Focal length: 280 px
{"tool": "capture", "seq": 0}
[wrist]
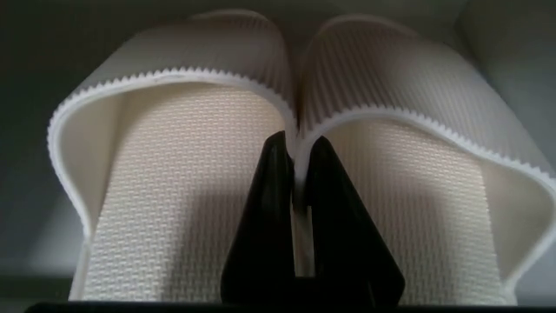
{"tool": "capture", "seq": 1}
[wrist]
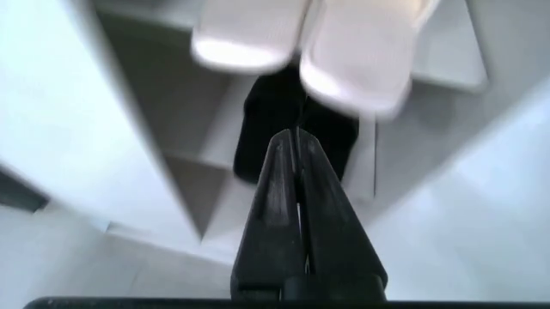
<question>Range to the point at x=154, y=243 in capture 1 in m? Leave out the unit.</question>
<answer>0.687</answer>
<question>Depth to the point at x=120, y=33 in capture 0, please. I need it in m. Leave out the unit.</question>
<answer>0.201</answer>
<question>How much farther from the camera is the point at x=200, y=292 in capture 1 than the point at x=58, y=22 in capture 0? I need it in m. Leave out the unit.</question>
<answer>0.454</answer>
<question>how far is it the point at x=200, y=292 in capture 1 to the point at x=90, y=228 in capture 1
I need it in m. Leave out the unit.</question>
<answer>0.326</answer>
